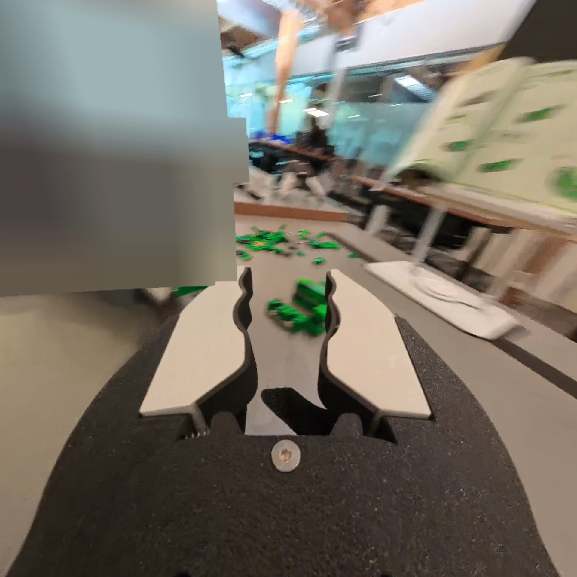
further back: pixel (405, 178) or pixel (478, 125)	pixel (405, 178)
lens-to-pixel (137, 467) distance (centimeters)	5.1
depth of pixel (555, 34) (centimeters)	32.7
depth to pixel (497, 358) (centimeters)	30.7
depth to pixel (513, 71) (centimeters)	34.1
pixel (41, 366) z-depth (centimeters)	17.0
